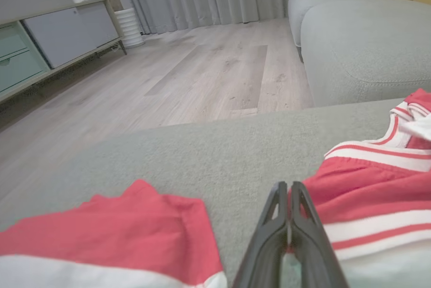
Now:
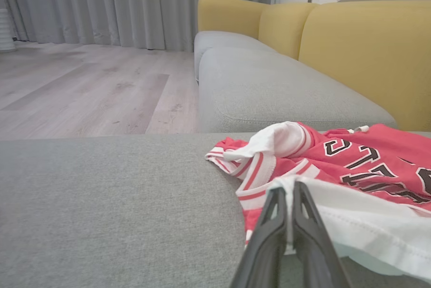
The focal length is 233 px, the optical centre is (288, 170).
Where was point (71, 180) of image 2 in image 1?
[262, 166]
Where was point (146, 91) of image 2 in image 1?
[250, 64]
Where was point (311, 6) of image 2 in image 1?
out of view
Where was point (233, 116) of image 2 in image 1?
[369, 80]
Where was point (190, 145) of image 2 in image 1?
[358, 119]
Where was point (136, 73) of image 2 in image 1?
[239, 48]
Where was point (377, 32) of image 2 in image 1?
out of view
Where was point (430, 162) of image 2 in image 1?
out of view
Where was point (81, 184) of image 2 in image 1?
[274, 171]
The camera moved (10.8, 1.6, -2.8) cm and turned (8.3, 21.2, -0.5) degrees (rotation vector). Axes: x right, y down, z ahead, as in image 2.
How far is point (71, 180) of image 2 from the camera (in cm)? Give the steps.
Match in image 1: (262, 166)
Lens distortion: too large to triangulate
Estimated depth: about 21.2 cm
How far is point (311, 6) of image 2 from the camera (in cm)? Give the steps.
Match in image 1: out of view, so can't triangulate
Estimated depth: about 142.1 cm
